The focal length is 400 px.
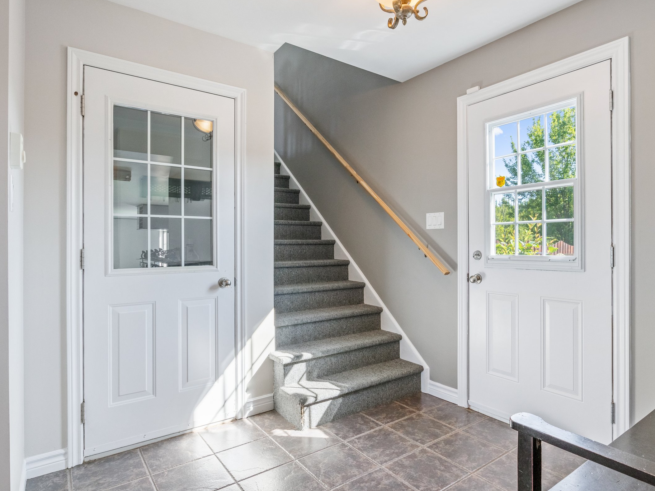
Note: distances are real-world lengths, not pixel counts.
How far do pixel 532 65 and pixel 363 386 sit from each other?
7.21 ft

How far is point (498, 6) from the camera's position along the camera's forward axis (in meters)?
2.11

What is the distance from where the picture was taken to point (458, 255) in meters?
2.71

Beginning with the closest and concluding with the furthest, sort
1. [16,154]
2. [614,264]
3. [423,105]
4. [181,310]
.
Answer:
[16,154]
[614,264]
[181,310]
[423,105]

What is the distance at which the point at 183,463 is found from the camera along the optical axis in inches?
80.7

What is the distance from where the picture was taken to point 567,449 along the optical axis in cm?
85

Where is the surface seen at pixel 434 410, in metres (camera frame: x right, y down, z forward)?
(0.71, 1.09, 2.64)

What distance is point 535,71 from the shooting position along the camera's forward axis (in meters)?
2.27

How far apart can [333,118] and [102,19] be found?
7.15 ft

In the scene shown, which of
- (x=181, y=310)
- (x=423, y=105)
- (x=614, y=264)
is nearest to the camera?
(x=614, y=264)

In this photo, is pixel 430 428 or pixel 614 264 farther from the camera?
pixel 430 428

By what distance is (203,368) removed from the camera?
2.43m

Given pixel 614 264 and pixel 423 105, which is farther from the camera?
pixel 423 105

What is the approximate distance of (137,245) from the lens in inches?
89.1

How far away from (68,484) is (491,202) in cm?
269

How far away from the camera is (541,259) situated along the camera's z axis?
2.27m

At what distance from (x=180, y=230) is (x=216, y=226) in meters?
0.21

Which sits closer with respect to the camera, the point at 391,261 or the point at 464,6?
the point at 464,6

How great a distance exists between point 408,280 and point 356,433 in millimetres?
1213

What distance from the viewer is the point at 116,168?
2.21 meters

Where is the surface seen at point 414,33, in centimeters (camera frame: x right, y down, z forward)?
(51, -125, 238)

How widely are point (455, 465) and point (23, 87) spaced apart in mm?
2734

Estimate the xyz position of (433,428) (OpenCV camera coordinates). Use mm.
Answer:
(634, 1089, 2369)
